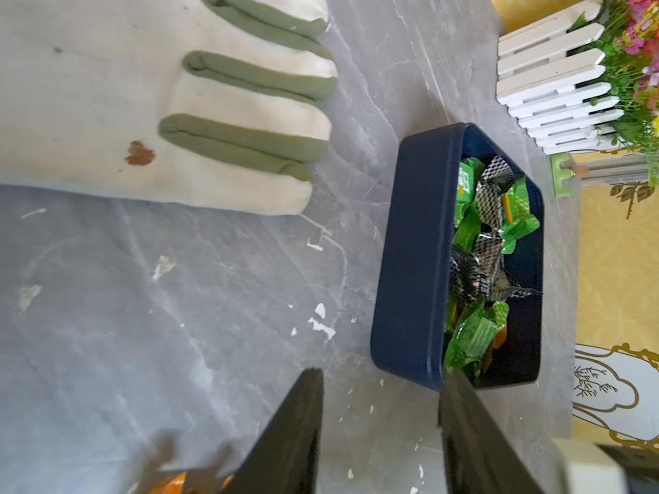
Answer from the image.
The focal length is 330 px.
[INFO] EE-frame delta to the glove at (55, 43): 12 cm left, then 8 cm up, then 8 cm forward
